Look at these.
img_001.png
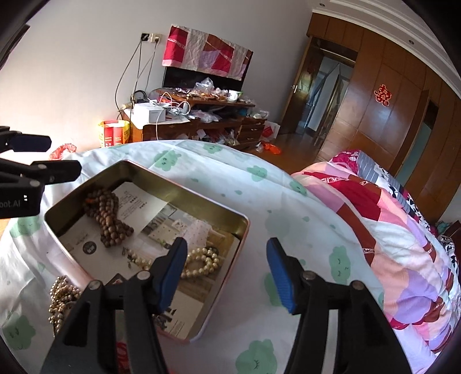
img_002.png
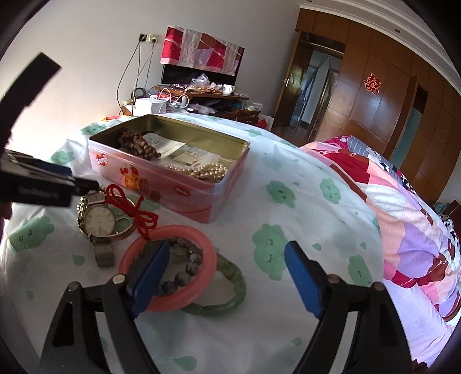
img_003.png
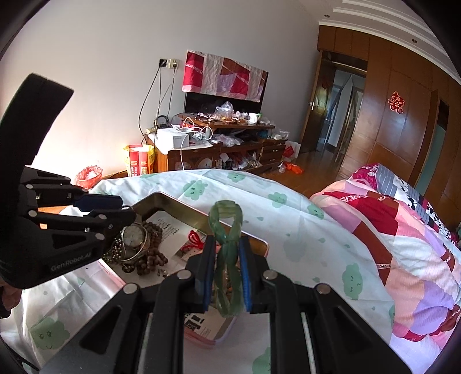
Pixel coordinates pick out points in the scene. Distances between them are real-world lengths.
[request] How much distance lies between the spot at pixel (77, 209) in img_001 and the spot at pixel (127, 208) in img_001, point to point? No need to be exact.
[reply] Around 74 mm
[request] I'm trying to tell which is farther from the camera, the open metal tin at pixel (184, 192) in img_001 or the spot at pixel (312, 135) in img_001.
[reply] The spot at pixel (312, 135) in img_001
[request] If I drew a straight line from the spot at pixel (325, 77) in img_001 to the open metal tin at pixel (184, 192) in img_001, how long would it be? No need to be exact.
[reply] Around 4626 mm
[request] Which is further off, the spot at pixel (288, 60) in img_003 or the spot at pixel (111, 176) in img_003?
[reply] The spot at pixel (288, 60) in img_003
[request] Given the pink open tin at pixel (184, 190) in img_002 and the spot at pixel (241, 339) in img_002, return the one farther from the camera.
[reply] The pink open tin at pixel (184, 190) in img_002
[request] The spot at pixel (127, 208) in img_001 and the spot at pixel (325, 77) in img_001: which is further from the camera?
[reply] The spot at pixel (325, 77) in img_001
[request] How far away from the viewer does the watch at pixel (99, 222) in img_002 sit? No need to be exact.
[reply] Around 123 mm
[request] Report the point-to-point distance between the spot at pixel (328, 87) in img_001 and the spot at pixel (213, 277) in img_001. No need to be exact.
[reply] Around 5050 mm
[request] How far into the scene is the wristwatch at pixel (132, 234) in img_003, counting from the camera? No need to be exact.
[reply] Around 207 mm
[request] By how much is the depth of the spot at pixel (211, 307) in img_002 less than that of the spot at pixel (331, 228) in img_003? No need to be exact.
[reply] 219 mm
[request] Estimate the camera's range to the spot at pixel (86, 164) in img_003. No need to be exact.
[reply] Around 1115 mm
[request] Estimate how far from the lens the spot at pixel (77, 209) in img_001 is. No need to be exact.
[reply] Around 164 mm
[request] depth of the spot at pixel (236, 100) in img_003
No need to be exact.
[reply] Around 1530 mm
